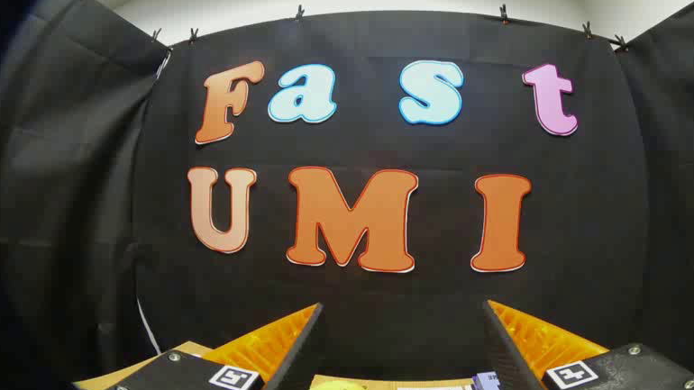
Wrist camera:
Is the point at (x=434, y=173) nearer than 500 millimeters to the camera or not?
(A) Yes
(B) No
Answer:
B
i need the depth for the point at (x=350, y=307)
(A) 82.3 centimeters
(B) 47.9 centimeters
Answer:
A
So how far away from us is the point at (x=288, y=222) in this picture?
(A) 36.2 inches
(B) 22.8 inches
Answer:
A
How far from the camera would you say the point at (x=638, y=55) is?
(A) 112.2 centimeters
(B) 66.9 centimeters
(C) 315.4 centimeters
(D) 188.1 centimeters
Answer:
B
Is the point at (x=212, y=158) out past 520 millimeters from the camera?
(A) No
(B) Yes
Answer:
B
